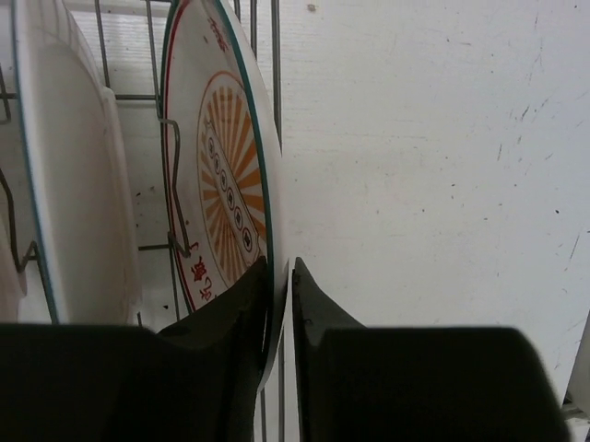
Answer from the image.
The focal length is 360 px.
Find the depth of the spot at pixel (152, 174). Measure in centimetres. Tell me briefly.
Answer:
About 28.1 centimetres.
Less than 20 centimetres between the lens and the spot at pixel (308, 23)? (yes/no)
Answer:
No.
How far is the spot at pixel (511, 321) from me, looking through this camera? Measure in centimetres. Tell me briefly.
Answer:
Its depth is about 43.5 centimetres.
